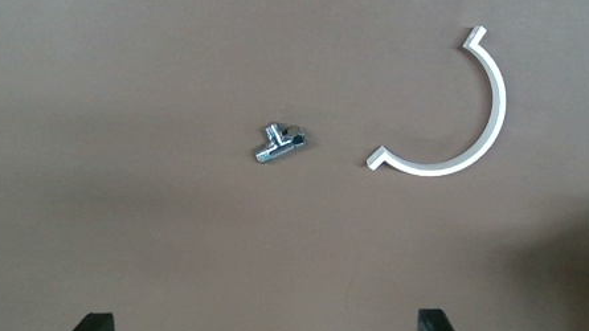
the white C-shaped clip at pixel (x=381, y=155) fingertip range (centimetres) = 42.3
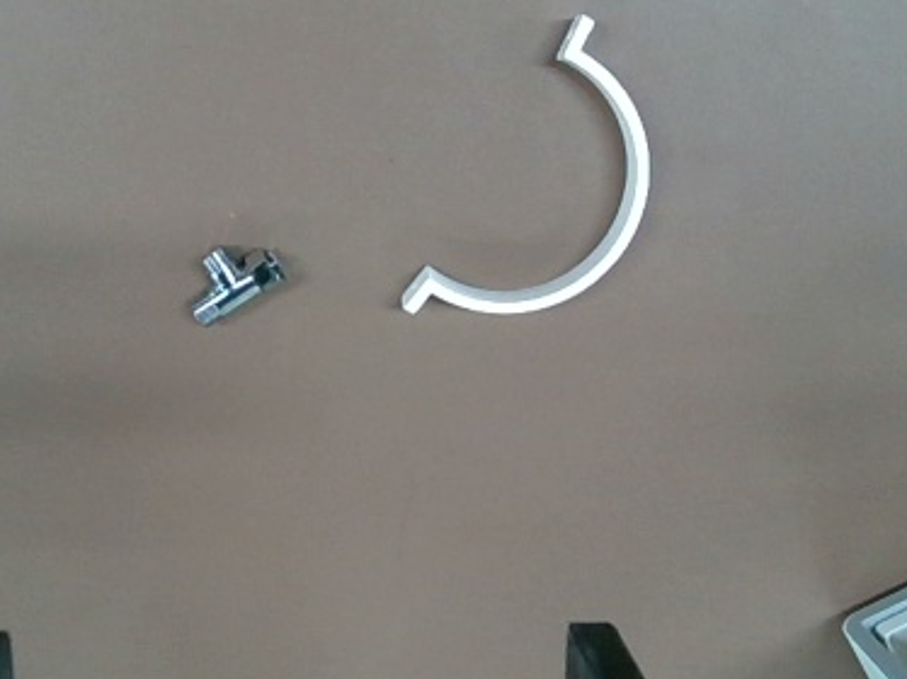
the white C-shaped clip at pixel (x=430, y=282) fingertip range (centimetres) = 40.1
